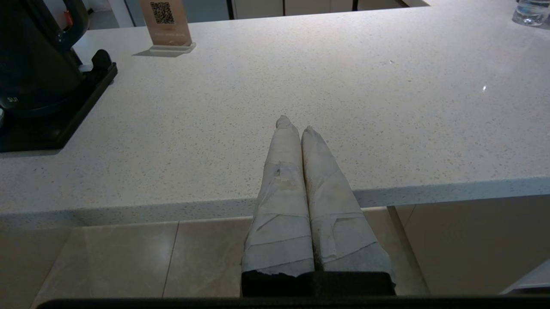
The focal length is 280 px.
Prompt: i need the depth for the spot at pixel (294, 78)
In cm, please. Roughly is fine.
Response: The spot at pixel (294, 78) sits about 49 centimeters away.

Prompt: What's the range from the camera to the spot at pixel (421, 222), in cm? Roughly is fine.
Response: Depth: 101 centimeters.

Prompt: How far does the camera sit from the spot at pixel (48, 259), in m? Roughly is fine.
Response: The camera is 1.16 meters from the spot at pixel (48, 259).

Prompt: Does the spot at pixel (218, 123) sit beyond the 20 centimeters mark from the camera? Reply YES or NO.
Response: YES

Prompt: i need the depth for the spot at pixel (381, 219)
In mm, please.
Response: It's 1245 millimeters away.

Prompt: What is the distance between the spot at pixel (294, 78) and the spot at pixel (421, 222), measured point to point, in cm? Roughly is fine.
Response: Straight line: 82 centimeters.

